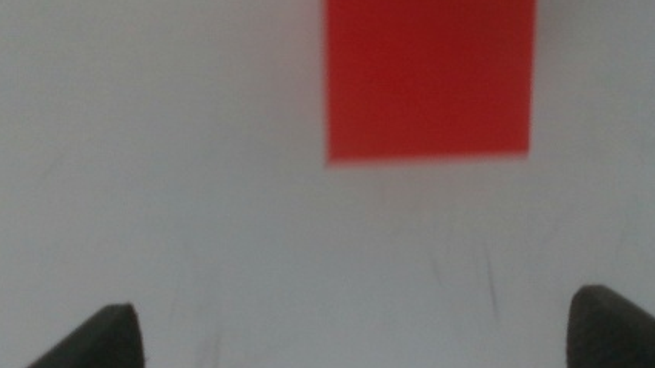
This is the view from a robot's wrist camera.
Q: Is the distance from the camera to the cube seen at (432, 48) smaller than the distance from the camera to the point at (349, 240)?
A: Yes.
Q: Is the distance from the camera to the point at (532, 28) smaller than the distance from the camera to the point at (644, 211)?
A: Yes.
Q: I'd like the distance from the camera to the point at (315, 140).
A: 22.3 cm.
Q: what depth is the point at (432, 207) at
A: 22.8 cm.
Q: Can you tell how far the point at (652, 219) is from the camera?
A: 22.9 cm.
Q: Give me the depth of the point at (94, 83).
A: 21.7 cm.
